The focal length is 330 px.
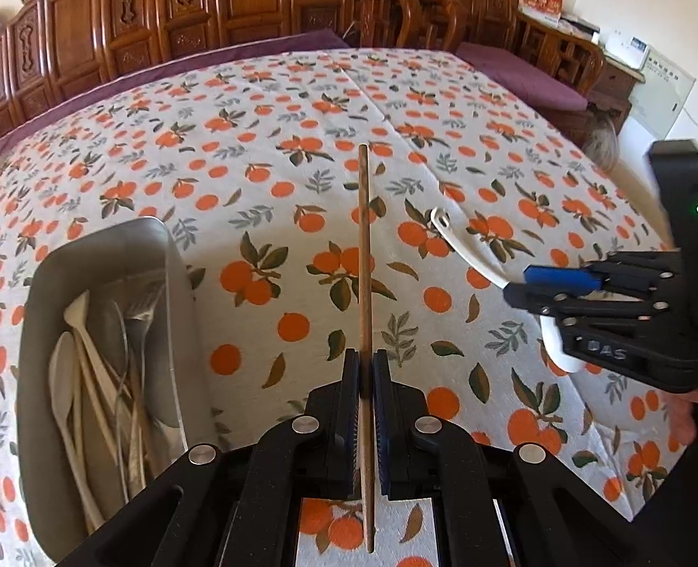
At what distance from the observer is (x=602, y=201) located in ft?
1.06

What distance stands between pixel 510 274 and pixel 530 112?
0.39m

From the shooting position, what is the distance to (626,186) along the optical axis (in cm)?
123.6

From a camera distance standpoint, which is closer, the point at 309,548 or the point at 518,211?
the point at 309,548

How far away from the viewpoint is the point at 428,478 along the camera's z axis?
0.07m

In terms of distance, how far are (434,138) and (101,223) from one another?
1.225 ft

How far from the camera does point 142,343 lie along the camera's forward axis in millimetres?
194

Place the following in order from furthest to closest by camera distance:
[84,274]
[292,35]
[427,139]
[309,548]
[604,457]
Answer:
[292,35] > [427,139] > [84,274] > [604,457] > [309,548]

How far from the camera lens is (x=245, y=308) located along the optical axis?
218 mm

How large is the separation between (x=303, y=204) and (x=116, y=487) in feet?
0.85

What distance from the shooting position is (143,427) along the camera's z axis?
162 mm

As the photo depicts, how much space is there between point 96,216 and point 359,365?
315 mm

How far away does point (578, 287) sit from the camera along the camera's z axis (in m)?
0.19

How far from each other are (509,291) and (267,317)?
16.2 centimetres

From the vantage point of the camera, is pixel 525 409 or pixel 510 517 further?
pixel 525 409

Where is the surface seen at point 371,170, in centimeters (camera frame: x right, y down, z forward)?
(2.1, -10.9, 30.8)

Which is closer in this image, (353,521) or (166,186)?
(353,521)

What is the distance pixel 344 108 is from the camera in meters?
0.38

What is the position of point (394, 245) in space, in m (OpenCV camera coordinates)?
(0.035, -0.029, 0.255)

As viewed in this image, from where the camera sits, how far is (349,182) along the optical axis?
0.969 ft

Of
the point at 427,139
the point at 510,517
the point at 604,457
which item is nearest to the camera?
the point at 510,517

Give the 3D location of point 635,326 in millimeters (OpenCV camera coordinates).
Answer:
(141, 23, 118)

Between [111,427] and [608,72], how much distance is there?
176.9 cm
